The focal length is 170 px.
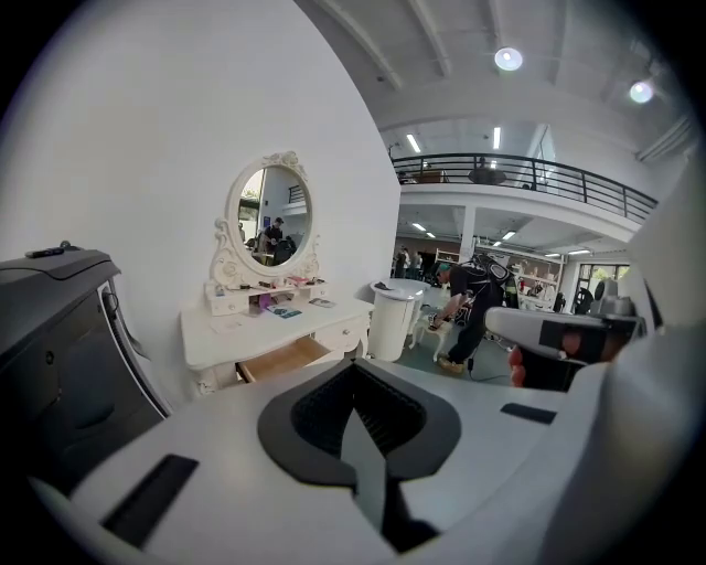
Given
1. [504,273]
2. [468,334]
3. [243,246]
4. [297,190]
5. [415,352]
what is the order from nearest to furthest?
[243,246] < [297,190] < [504,273] < [468,334] < [415,352]

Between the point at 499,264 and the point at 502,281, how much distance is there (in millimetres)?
169

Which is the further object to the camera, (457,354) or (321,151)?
(457,354)

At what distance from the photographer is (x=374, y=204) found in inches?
62.98

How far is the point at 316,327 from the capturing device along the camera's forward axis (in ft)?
2.25

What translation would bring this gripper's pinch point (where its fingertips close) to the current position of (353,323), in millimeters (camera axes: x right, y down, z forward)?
(1, 183, 794)

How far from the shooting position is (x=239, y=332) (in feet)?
1.73

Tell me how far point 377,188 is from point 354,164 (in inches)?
17.18

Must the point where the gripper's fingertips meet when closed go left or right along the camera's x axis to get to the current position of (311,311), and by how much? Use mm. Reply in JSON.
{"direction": "left", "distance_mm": 212}

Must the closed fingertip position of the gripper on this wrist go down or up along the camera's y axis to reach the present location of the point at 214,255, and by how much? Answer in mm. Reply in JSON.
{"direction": "up", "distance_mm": 171}

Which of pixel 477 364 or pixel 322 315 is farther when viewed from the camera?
pixel 477 364

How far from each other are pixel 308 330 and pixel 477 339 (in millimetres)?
1744

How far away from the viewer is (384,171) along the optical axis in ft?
5.41

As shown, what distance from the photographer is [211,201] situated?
0.56 m

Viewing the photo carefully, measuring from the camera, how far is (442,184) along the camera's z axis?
3.14m

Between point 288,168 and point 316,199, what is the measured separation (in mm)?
264

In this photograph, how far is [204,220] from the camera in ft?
1.84

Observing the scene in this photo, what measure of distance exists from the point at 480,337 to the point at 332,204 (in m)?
1.90

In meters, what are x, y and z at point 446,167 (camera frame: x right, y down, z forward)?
(2.322, -2.812, 3.310)

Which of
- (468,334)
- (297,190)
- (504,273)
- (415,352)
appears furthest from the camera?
(415,352)

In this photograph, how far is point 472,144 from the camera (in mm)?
3129

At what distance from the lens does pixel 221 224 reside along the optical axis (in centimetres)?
61.9

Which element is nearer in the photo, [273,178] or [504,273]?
[273,178]

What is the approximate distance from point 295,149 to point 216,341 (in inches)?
40.67

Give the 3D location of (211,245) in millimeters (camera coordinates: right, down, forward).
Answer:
(-634, -161, 613)

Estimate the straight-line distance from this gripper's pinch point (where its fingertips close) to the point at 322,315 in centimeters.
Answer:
73.1

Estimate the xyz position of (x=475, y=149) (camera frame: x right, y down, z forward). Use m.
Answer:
(3.358, -3.570, 3.172)
